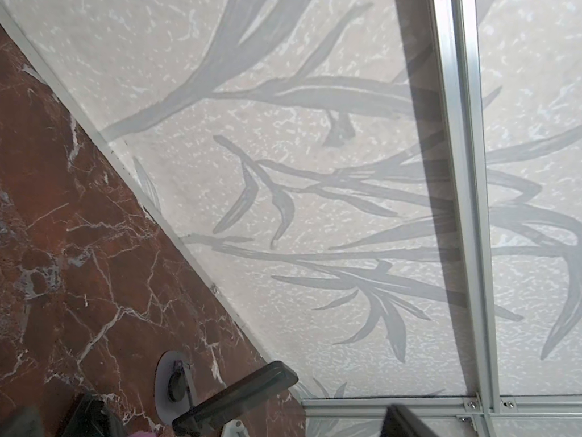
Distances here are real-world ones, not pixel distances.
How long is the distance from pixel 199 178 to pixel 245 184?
0.064 m

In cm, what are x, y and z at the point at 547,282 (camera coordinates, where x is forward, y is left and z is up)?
(65.1, -36.0, -8.6)

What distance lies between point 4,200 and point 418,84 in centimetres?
42.1

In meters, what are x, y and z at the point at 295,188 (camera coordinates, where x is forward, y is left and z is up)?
(0.532, -0.001, 0.038)

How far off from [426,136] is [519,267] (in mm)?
273

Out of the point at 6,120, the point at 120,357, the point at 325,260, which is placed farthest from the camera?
the point at 325,260

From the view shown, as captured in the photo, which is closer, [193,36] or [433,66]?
[193,36]

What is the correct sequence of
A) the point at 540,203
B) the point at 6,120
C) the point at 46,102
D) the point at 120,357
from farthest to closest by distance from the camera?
the point at 540,203 → the point at 120,357 → the point at 46,102 → the point at 6,120

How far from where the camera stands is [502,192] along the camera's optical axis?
1.746ft

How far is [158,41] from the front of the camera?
1.269 feet

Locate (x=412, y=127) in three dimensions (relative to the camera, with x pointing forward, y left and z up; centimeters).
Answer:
(46.7, -13.1, 9.6)

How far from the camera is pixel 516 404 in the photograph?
0.890 meters

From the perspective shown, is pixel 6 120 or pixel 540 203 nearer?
pixel 6 120

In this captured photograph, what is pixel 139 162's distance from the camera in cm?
49.5

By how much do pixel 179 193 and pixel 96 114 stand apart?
0.154 m

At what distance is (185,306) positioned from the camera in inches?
21.43

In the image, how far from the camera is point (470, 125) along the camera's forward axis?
16.39 inches

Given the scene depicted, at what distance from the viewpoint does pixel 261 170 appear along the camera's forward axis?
511mm

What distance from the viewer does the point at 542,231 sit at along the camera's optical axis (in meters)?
0.579

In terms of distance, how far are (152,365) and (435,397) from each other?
2.296 feet

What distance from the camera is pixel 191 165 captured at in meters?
0.502

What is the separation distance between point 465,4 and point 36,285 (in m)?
0.430

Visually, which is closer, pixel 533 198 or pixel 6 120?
pixel 6 120
